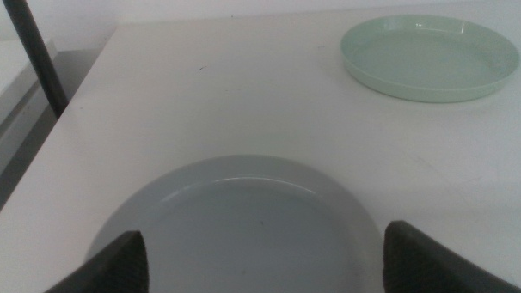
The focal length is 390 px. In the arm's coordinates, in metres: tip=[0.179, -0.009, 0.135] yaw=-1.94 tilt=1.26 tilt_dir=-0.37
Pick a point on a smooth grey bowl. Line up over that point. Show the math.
Smooth grey bowl: at (238, 228)
Where the gripper would land: below the picture
Error right in the picture ≈ -0.018 m
Error up in the picture ≈ 0.110 m
Picture right, in the arm's axes = (cos(yaw), sin(yaw)) = (cos(-1.94), sin(-1.94)) = (-0.361, -0.933)
Picture up, in the arm's axes = (-sin(yaw), cos(yaw)) = (0.933, -0.361)
Move = error right × picture right + error up × picture up = -0.018 × (-0.361, -0.933) + 0.110 × (0.933, -0.361) = (0.109, -0.023) m
Goal = tip + move = (0.179, -0.009) + (0.109, -0.023) = (0.288, -0.032) m
Distance to move = √(0.109² + (-0.023)²) = 0.111 m
Lined up before moving (within 0.02 m)? 0.111 ≥ 0.02, so no
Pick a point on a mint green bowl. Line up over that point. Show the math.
Mint green bowl: at (428, 56)
Where the gripper would land: below the picture
Error right in the picture ≈ 0.206 m
Error up in the picture ≈ 0.368 m
Picture right, in the arm's axes = (cos(yaw), sin(yaw)) = (cos(-1.94), sin(-1.94)) = (-0.361, -0.933)
Picture up, in the arm's axes = (-sin(yaw), cos(yaw)) = (0.933, -0.361)
Move = error right × picture right + error up × picture up = 0.206 × (-0.361, -0.933) + 0.368 × (0.933, -0.361) = (0.269, -0.325) m
Goal = tip + move = (0.179, -0.009) + (0.269, -0.325) = (0.448, -0.334) m
Distance to move = √(0.269² + (-0.325)²) = 0.422 m
Lined up before moving (within 0.02 m)? 0.422 ≥ 0.02, so no
